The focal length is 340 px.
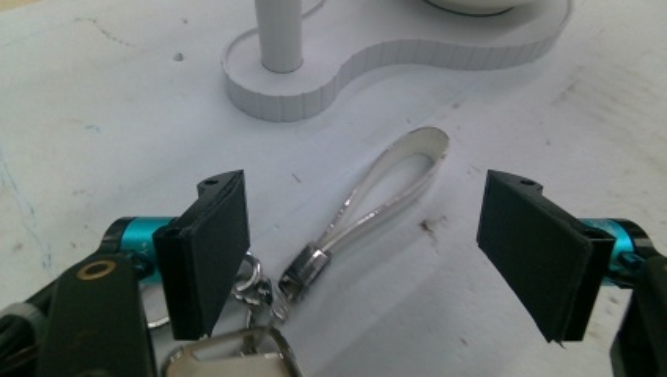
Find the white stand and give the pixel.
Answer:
(359, 32)

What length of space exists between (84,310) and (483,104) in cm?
18.5

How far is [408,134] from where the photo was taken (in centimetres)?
15.6

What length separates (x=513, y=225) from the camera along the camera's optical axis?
86 millimetres

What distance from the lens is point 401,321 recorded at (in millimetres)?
118

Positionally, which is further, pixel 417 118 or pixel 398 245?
pixel 417 118

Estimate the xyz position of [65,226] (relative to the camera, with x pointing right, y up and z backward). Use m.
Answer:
(-0.101, -0.014, -0.127)

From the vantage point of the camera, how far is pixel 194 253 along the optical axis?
0.221ft

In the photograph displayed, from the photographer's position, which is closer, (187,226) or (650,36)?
(187,226)

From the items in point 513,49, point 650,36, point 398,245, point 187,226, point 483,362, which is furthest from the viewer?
point 650,36

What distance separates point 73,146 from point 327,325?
0.13m

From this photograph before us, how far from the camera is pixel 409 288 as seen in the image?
12.4 centimetres

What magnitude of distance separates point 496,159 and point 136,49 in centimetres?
19.6

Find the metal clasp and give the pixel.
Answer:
(304, 267)

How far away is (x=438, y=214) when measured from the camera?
14.2 cm

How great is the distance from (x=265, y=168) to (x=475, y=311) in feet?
0.33

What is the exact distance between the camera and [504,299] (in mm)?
125

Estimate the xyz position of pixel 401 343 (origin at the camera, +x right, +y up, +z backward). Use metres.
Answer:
(0.023, -0.052, -0.114)

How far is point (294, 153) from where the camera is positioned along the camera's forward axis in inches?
6.05
